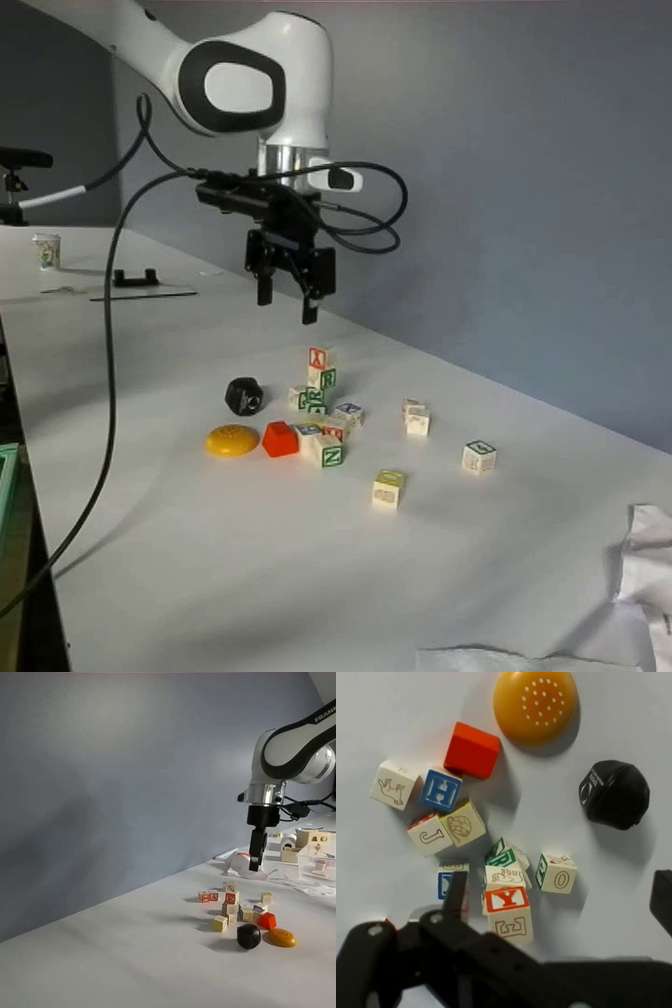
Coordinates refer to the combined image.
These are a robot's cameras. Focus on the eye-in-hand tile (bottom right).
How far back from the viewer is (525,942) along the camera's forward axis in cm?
24.1

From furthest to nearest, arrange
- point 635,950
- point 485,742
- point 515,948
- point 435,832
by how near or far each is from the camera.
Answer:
point 635,950, point 435,832, point 485,742, point 515,948

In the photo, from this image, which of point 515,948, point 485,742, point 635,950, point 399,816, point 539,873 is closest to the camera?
point 515,948

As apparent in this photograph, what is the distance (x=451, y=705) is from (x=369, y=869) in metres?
0.174

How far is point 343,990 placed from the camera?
8.3 centimetres

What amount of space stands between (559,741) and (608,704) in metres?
0.051

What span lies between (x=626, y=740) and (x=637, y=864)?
5.01 inches

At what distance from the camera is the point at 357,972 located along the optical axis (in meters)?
0.089

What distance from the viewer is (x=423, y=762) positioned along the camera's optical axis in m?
0.302

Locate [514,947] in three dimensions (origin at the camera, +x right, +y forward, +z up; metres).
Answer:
(0.003, 0.094, -0.030)

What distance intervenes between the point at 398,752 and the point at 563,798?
0.155 m

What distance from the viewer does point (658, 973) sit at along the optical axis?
0.092m

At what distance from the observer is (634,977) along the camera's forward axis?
90 mm

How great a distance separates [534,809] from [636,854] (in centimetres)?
11.8

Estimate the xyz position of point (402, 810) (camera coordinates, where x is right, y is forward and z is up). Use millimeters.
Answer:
(-94, 317, 27)

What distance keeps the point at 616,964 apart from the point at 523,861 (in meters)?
0.221

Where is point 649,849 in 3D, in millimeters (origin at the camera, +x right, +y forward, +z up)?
(149, 354, -9)

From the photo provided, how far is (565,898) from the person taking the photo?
1.204ft

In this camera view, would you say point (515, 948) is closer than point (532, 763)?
Yes

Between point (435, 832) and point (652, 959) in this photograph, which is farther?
point (652, 959)

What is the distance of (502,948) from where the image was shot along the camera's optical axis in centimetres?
9.3

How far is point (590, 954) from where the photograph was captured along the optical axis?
0.397m

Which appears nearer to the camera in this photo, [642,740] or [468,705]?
[468,705]
